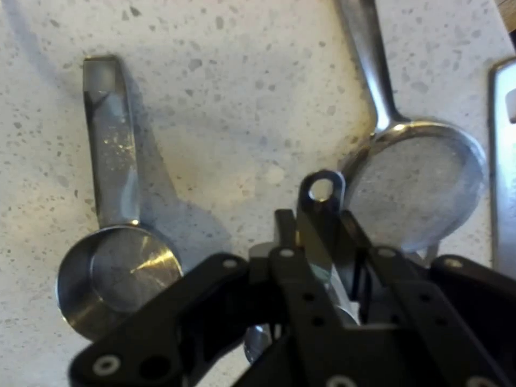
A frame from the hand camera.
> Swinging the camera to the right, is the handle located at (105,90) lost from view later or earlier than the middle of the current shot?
earlier
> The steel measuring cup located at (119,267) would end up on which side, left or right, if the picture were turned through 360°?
left
